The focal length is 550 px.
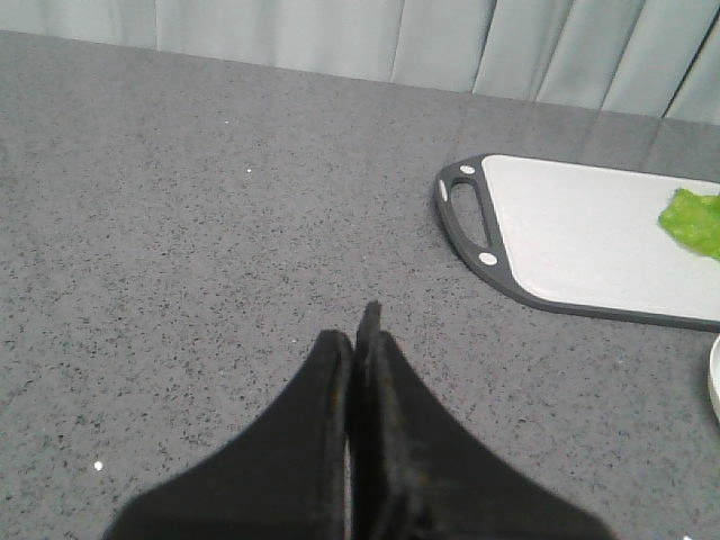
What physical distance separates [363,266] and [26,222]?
0.882 feet

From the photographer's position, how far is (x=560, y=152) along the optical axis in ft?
2.177

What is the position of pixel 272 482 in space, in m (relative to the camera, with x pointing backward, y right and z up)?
(-0.064, -0.010, -0.027)

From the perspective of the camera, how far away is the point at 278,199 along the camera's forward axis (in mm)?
508

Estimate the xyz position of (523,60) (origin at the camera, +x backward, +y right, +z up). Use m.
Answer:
(-0.750, 0.220, 0.250)

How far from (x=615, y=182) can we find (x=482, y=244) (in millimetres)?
216

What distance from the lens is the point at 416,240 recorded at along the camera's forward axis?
1.591 ft

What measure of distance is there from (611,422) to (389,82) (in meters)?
0.547

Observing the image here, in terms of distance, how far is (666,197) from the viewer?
0.596m

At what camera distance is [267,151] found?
1.888ft

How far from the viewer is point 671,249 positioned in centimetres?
51.5

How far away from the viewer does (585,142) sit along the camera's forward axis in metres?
0.697

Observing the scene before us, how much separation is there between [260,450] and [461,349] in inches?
13.09

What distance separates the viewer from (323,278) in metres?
0.430

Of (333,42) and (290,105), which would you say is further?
(333,42)

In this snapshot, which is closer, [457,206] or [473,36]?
[457,206]

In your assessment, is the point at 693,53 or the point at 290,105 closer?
the point at 290,105

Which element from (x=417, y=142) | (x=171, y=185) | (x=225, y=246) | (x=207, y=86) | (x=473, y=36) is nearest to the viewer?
(x=225, y=246)

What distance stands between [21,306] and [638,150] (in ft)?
2.225

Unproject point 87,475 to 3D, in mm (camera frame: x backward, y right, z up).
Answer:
(-289, -142, -119)

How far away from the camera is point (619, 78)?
2.521 ft

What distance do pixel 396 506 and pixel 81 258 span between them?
1.344ft

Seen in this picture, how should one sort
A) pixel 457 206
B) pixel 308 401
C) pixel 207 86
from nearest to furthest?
pixel 308 401, pixel 457 206, pixel 207 86
